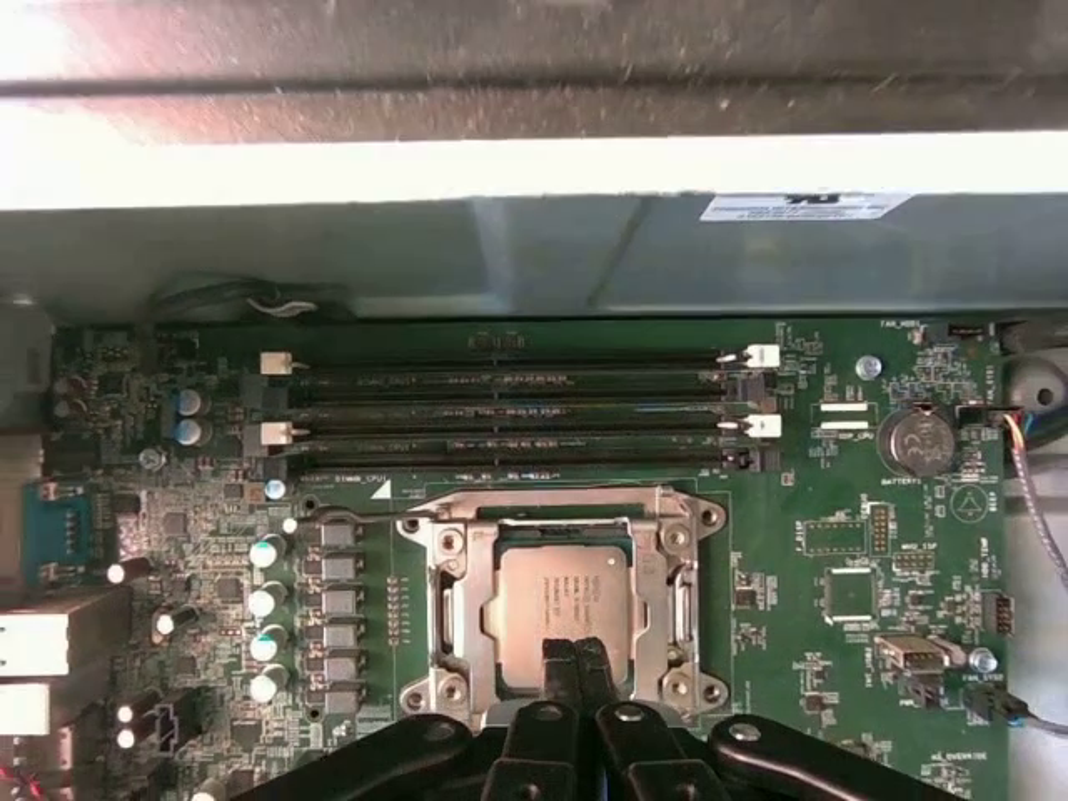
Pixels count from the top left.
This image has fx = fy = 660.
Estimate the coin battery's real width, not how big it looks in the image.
2.3 centimeters.
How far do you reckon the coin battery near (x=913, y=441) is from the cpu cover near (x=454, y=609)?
15.1 centimeters.
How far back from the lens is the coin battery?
20.3 centimeters.
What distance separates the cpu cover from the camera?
20.0 centimeters.
